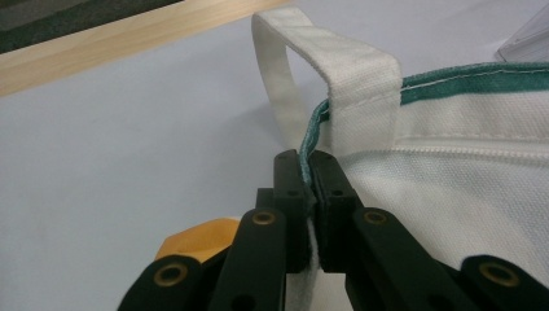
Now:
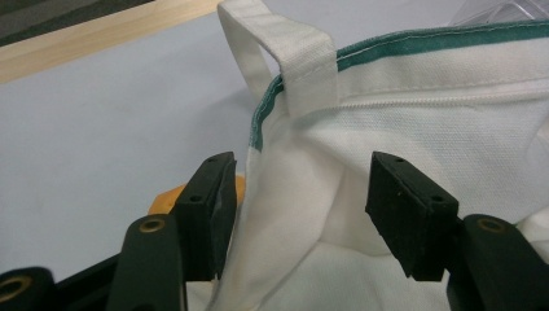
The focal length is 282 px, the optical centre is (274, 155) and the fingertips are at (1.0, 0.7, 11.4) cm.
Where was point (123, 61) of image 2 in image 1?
[139, 72]
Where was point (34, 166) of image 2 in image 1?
[38, 189]
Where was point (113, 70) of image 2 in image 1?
[127, 82]
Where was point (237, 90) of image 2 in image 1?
[258, 105]
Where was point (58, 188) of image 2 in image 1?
[63, 215]
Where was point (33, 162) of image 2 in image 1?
[37, 184]
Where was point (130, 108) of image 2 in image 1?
[141, 124]
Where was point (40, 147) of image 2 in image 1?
[46, 167]
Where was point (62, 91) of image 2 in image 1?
[72, 104]
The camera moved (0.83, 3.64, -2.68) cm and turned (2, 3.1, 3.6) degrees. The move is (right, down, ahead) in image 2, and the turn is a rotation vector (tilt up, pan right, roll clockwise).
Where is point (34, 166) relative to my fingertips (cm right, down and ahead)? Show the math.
Match in image 1: (38, 189)
Lens distortion: small
Without the rotation = (38, 189) rotated by (-2, -3.1, -3.6) degrees = (12, 217)
Disparity in y = 217 − 166 = 51 px
Pixels from centre = 217 − 155 = 62 px
Depth = (focal length × move down − pixels from centre × move ahead) ÷ disparity = (282 × 3.64 − 62 × (-2.68)) ÷ 51 = (1026.48 − (-166.16)) ÷ 51 = 1192.64 ÷ 51 = 23.4 cm
Right of the camera ≈ -20.2 cm
Down from the camera ≈ 0.9 cm
Offset = (right, down, depth) − fingertips = (-20.2, 0.9, 23.4) − (1.0, 0.7, 11.4) = (-21.2, 0.2, 12.0) cm
Between the fingers? no
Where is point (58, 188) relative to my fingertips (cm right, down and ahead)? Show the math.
Match in image 1: (63, 215)
Lens distortion: small
Without the rotation = (63, 215) rotated by (-2, -3.1, -3.6) degrees = (41, 243)
Disparity in y = 243 − 188 = 55 px
Pixels from centre = 243 − 155 = 88 px
Depth = (focal length × move down − pixels from centre × move ahead) ÷ disparity = (282 × 3.64 − 88 × (-2.68)) ÷ 55 = (1026.48 − (-235.84)) ÷ 55 = 1262.32 ÷ 55 = 23.0 cm
Right of the camera ≈ -17.8 cm
Down from the camera ≈ 2.7 cm
Offset = (right, down, depth) − fingertips = (-17.8, 2.7, 23.0) − (1.0, 0.7, 11.4) = (-18.8, 2.0, 11.6) cm
Between the fingers? no
